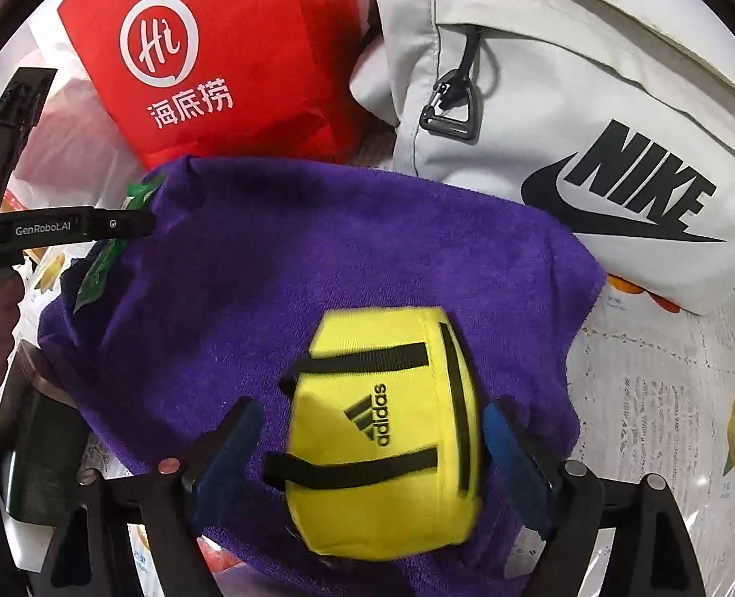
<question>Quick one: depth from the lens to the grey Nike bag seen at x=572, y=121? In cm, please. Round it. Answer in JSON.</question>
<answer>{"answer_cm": 11}</answer>
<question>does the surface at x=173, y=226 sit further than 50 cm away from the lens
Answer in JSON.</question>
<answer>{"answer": false}</answer>
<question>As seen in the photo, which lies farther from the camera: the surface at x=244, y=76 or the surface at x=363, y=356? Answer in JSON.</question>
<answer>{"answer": "surface at x=244, y=76"}</answer>
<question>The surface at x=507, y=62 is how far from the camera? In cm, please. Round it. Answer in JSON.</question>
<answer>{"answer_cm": 11}</answer>
